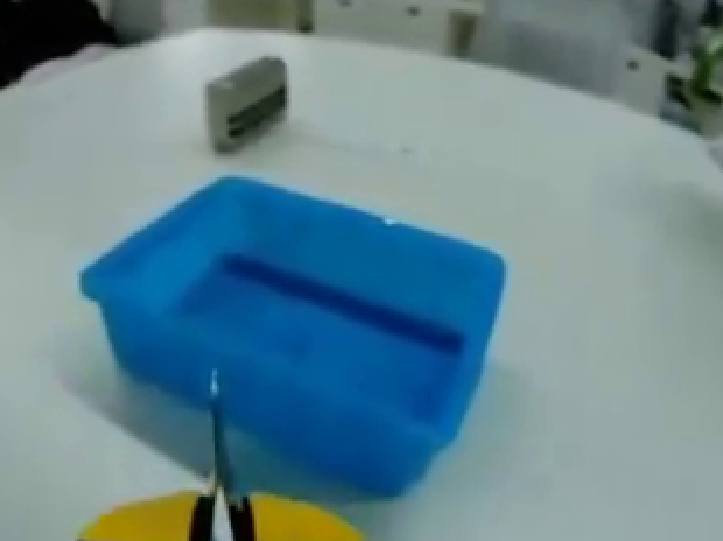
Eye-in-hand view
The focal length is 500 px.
(1) Work out whether point x=162, y=87 or point x=166, y=45 is the more distant one.
Solution: Point x=166, y=45.
(2) How far away from the viewer does point x=208, y=99 sit? No need to be exact.
Solution: Approx. 41 centimeters.
(3) How much farther into the scene does point x=448, y=33 lie than point x=297, y=313? No need to be exact.
Solution: Approx. 201 centimeters.
(4) From this vantage point, how far off is point x=96, y=458? No need to be exact.
Solution: Approx. 18 centimeters.
(5) How far off is point x=197, y=304 from whoever took this picture? No need to be exact.
Solution: Approx. 26 centimeters.
(6) How long would a straight line from point x=297, y=313 to point x=96, y=458 be? No need to be exact.
Solution: Approx. 13 centimeters.
(7) From point x=162, y=87, how far is point x=197, y=304? No need to be exact.
Solution: Approx. 48 centimeters.
